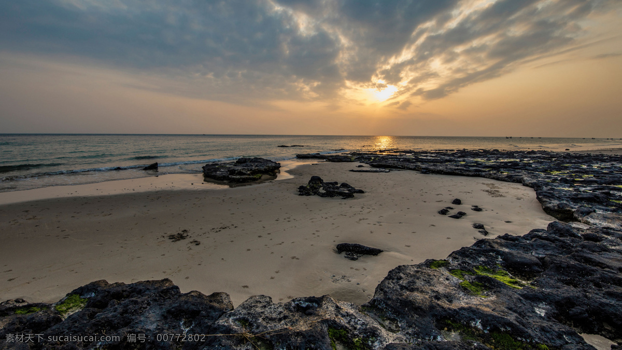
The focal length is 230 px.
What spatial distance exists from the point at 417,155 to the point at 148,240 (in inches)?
1262

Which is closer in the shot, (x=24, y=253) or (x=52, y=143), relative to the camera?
(x=24, y=253)

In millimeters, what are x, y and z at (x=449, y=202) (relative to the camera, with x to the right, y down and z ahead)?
(5294, 1059, 8641)

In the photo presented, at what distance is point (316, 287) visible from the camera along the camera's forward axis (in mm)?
4012

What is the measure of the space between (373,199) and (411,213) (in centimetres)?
210

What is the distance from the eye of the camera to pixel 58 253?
539 cm

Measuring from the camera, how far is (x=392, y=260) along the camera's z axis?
15.5 feet

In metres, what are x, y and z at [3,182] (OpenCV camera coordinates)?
(-19.25, 0.44, 14.16)

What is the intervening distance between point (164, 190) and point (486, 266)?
13.4 meters

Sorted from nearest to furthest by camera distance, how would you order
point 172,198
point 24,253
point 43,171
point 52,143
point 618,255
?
point 618,255, point 24,253, point 172,198, point 43,171, point 52,143

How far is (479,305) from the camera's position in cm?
274

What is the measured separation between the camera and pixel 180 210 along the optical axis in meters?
8.48

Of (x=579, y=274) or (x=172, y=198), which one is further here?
(x=172, y=198)

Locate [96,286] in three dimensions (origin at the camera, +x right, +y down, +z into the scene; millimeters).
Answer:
(-3057, 1590, 3221)

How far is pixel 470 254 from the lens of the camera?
4.02 meters

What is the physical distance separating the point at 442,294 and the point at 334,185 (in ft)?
28.1

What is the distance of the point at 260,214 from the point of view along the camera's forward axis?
26.3 ft

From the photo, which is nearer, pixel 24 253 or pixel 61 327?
pixel 61 327

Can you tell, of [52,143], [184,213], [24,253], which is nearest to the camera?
[24,253]

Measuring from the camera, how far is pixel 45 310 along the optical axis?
9.31ft

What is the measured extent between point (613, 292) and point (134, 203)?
13.0 m

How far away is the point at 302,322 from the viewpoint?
2496mm

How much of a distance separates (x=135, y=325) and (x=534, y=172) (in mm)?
20644
